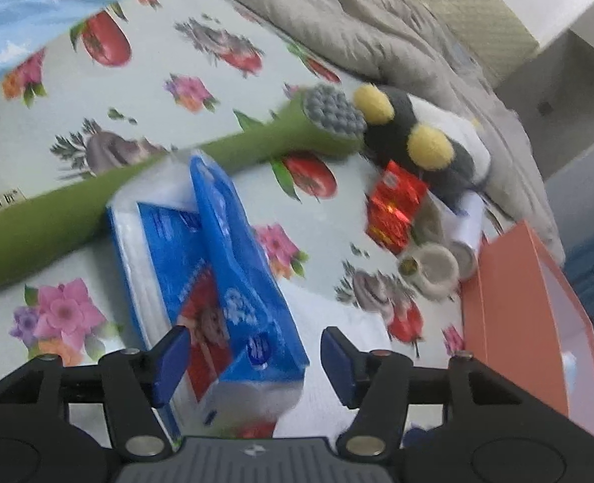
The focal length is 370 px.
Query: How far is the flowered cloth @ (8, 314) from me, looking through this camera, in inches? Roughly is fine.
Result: 6 in.
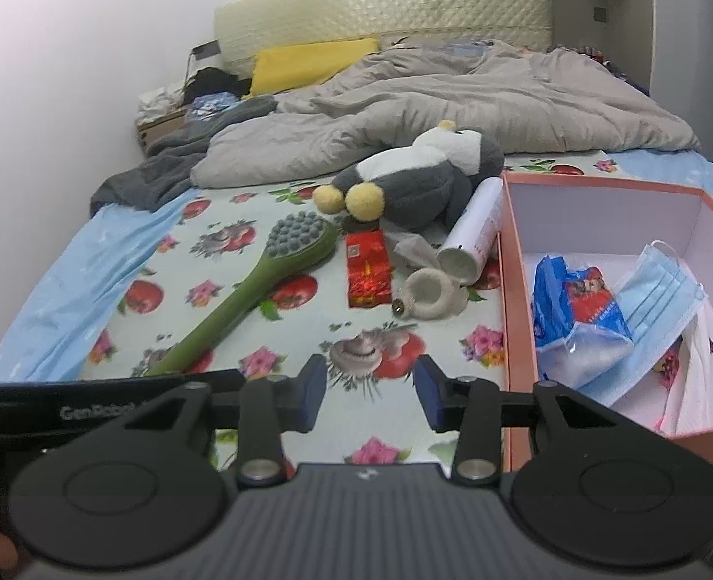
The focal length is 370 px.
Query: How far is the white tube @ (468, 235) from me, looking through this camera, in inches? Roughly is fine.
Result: 17 in.
